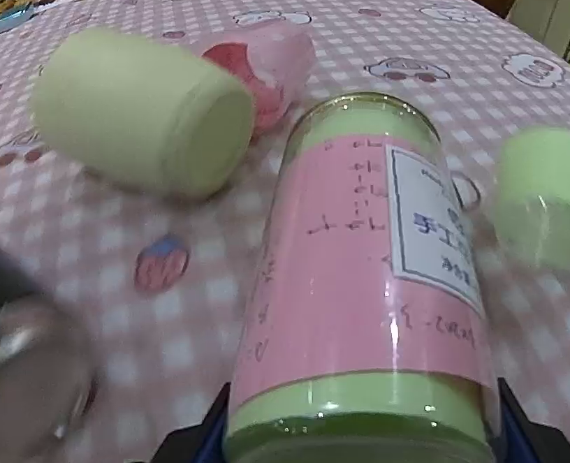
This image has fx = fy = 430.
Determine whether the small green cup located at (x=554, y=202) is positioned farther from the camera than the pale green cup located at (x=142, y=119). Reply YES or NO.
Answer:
NO
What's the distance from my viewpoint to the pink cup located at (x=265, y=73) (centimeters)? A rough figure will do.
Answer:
approximately 23 centimeters
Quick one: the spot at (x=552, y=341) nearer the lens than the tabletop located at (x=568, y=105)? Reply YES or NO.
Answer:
YES
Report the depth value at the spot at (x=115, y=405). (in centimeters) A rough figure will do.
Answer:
approximately 14 centimeters
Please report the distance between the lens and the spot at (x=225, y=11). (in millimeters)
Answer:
approximately 436 millimeters
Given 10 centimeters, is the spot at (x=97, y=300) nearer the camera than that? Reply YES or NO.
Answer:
NO
